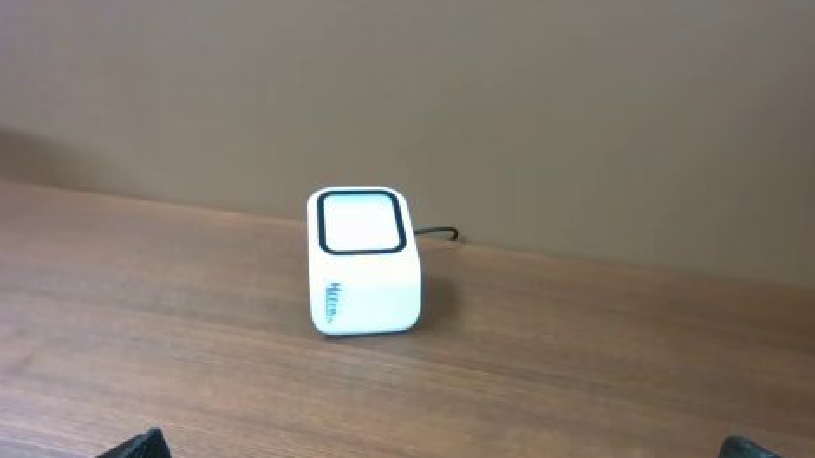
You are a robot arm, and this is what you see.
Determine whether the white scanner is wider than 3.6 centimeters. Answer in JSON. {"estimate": true}
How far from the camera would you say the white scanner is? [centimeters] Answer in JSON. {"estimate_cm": 44.9}
